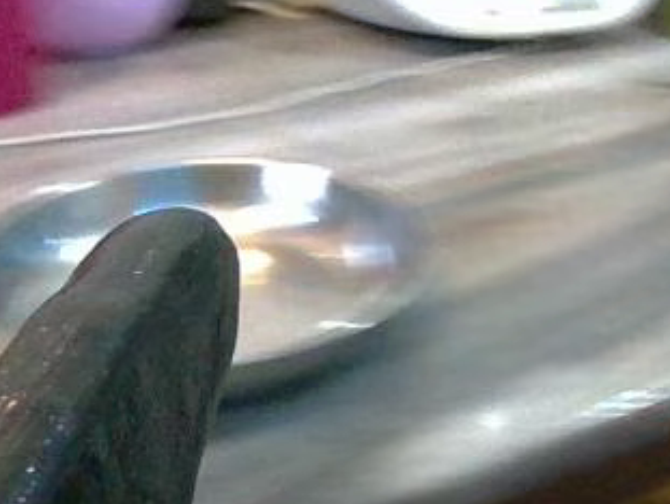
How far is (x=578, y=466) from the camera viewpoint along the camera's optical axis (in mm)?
262

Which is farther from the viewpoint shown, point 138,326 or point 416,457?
point 416,457

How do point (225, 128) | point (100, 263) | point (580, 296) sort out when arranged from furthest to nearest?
point (225, 128), point (580, 296), point (100, 263)

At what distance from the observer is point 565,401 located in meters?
0.271

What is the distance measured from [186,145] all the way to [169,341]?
414 mm

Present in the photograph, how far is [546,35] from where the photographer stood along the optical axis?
2.141ft

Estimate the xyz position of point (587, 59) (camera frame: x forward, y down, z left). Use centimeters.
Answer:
(64.5, -14.8, -19.2)

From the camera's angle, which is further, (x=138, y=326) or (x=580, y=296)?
(x=580, y=296)

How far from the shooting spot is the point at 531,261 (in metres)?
0.352

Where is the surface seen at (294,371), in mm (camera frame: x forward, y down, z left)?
(263, 35, 12)

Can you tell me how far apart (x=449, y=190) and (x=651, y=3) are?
0.378 meters

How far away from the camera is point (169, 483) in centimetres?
8.4

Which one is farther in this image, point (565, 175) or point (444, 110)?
point (444, 110)

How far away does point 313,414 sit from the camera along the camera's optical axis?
0.271 metres

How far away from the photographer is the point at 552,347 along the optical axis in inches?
11.71

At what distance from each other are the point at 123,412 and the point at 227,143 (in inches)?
16.50

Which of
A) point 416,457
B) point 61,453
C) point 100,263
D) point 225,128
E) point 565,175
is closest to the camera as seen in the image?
point 61,453

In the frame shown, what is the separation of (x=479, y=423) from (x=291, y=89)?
1.167 feet

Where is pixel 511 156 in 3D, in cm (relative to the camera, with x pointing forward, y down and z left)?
(45.8, -5.1, -9.4)

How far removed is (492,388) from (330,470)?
2.41 inches

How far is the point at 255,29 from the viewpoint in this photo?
0.726 m

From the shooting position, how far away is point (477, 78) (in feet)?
1.950

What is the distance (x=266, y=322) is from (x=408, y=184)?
14.5cm
